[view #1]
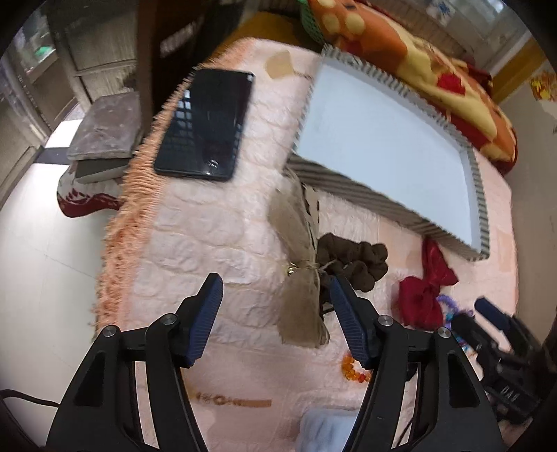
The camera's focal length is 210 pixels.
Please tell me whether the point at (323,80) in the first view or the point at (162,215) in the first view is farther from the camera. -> point at (323,80) in the first view
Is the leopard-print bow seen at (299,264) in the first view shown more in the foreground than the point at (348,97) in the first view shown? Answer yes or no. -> Yes.
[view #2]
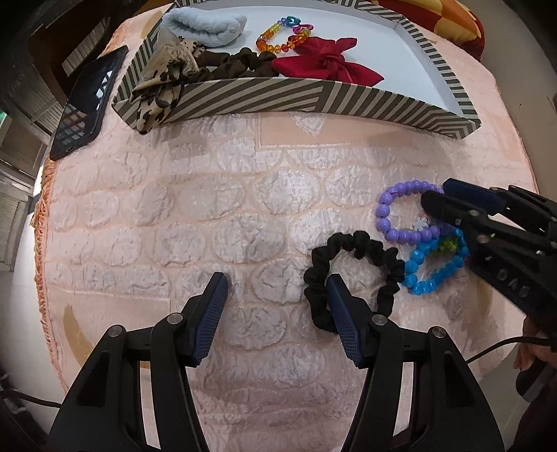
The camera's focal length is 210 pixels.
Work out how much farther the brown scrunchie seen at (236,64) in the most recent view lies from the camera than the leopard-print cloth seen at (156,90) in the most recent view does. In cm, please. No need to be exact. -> 4
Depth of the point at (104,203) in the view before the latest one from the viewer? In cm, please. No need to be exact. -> 57
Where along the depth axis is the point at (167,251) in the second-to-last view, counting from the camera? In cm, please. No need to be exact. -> 15
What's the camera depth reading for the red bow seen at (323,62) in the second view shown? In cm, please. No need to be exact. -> 13
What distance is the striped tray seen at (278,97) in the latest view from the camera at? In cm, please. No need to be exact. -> 12
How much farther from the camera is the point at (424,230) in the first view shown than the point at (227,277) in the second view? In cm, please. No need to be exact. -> 8
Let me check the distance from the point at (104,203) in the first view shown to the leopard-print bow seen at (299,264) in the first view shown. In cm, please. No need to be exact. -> 75
